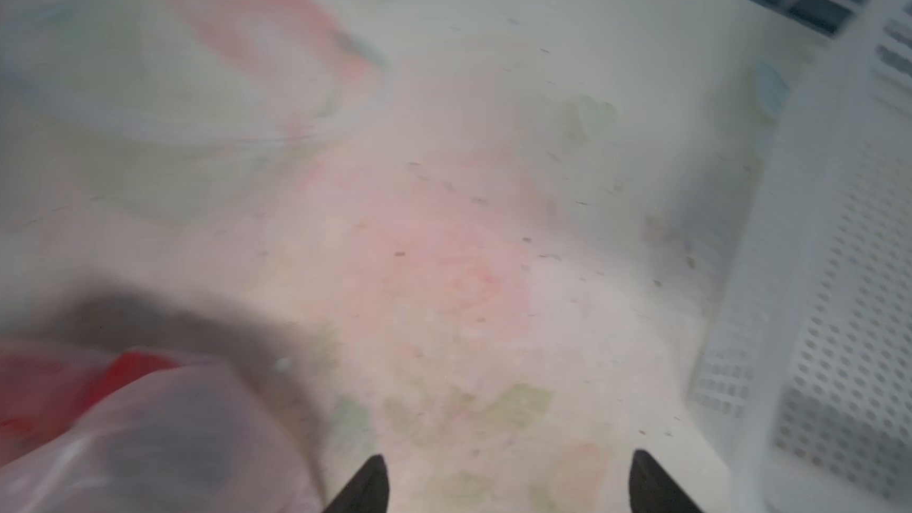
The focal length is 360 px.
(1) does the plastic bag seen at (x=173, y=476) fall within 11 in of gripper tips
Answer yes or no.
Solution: Yes
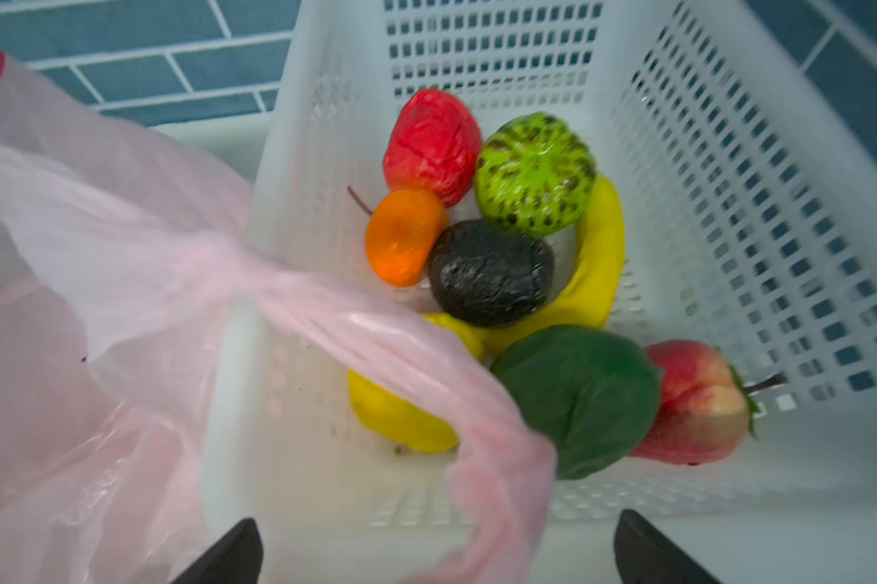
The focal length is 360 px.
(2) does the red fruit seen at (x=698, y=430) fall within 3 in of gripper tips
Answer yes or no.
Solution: No
